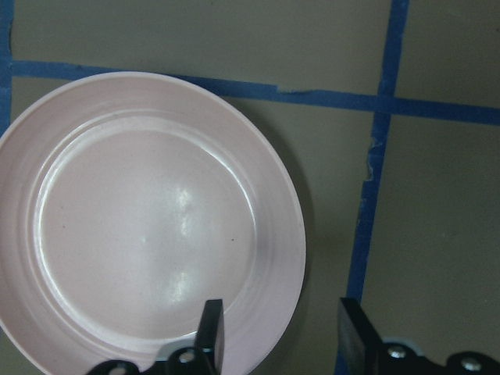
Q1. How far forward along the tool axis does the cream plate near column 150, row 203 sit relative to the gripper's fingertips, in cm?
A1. roughly 7.7 centimetres

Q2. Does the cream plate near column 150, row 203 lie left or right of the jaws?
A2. left

